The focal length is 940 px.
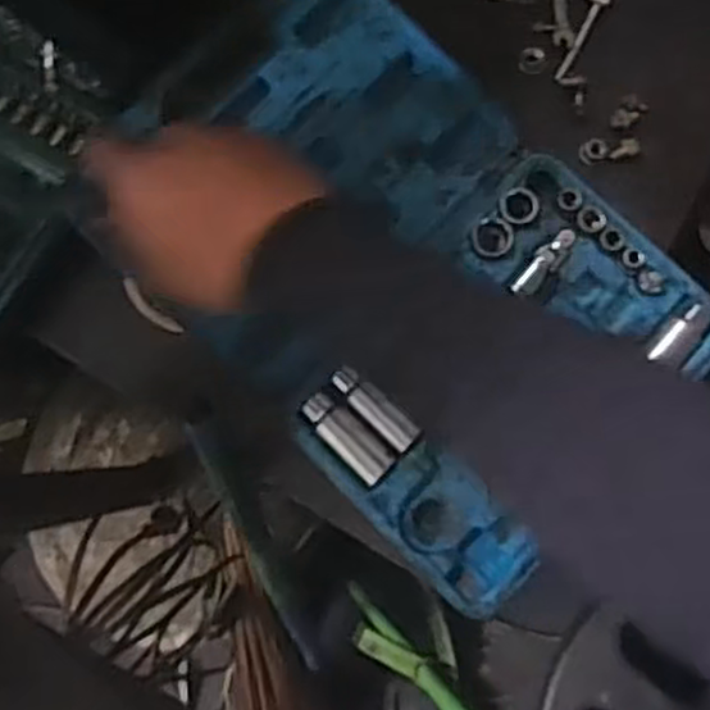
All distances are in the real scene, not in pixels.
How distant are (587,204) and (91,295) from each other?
1.059 ft

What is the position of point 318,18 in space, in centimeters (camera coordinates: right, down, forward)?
(-2.5, -22.2, 59.8)

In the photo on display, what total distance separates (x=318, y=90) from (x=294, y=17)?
0.052 metres

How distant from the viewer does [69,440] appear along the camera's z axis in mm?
1191

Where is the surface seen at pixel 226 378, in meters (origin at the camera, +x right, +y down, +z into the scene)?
(-0.078, 0.011, 0.608)

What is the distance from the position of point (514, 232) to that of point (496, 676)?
2.960ft

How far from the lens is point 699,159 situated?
0.635 metres

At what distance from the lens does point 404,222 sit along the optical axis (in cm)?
60.7

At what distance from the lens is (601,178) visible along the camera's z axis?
2.063ft

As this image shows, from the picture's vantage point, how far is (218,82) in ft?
1.954

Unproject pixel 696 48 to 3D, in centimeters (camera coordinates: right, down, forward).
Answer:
(24.3, -21.7, 62.3)

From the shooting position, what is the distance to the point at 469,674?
1.329m

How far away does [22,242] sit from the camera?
0.625 m

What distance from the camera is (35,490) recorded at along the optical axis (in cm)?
127.7

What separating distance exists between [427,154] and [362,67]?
2.86 inches

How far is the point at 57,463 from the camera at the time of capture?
3.903ft
